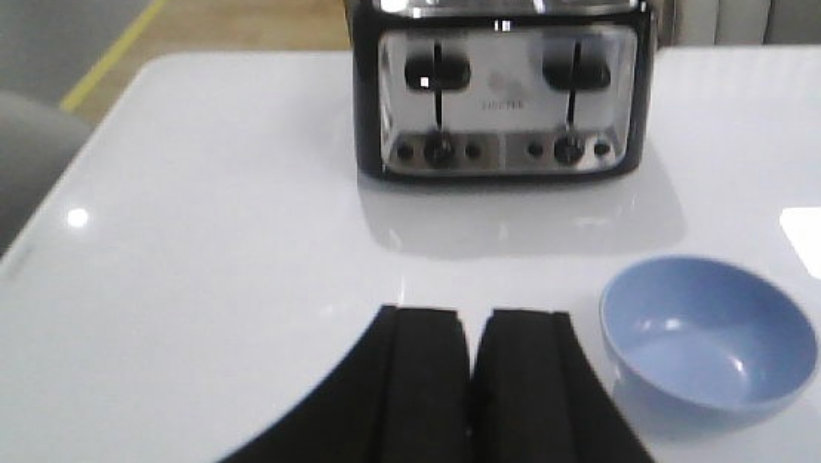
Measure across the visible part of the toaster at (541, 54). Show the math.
Real span ≈ 25.0 cm
Endpoints: (353, 57), (654, 53)
Span in the image = √((654 − 353)² + (57 − 53)²) = 301 px
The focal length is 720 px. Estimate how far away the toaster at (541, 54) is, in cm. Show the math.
Depth = focal length × real span / span in the image = 720 × 25.0 / 301 = 59.8 cm
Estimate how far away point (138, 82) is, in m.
0.834
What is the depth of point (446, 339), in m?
0.105
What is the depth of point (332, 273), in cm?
58.1
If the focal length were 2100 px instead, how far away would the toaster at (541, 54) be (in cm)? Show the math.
Depth = focal length × real span / span in the image = 2100 × 25.0 / 301 = 174.4 cm
